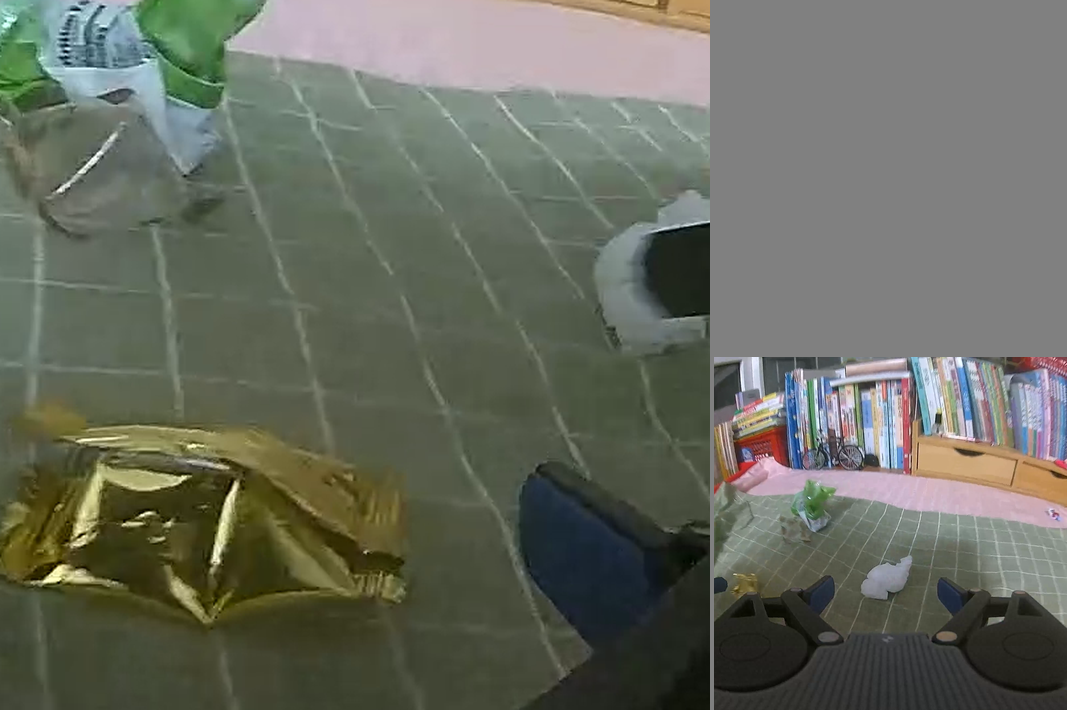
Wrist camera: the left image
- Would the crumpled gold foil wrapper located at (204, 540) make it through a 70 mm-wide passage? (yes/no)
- yes
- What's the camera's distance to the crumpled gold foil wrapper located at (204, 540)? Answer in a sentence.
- In camera coordinates, the crumpled gold foil wrapper located at (204, 540) has a depth of 155 mm.
